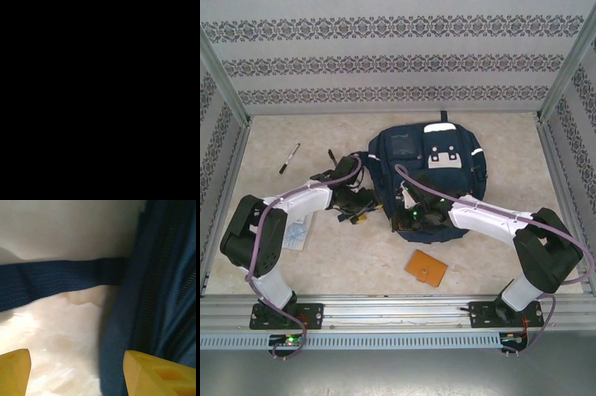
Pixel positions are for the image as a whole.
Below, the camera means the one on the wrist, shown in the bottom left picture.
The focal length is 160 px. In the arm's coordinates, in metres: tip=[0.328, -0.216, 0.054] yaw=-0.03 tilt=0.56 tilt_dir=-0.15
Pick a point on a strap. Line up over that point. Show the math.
Strap: at (29, 285)
Spot straight below the gripper: (49, 321)
Gap right in the image ≈ -0.012 m
Gap up in the image ≈ 0.036 m
Image right, in the arm's axes = (cos(yaw), sin(yaw)) = (cos(-0.03), sin(-0.03)) = (1.000, -0.030)
Image up, in the arm's axes = (-sin(yaw), cos(yaw)) = (0.030, 1.000)
Move = gap right * image right + gap up * image up = -0.012 * (1.000, -0.030) + 0.036 * (0.030, 1.000) = (-0.011, 0.036) m
New position = tip + move = (0.328, -0.216) + (-0.011, 0.036) = (0.317, -0.180) m
Distance to move = sqrt((-0.011)^2 + 0.036^2) = 0.038 m
Already lined up (within 0.02 m)? 0.038 >= 0.02, so no
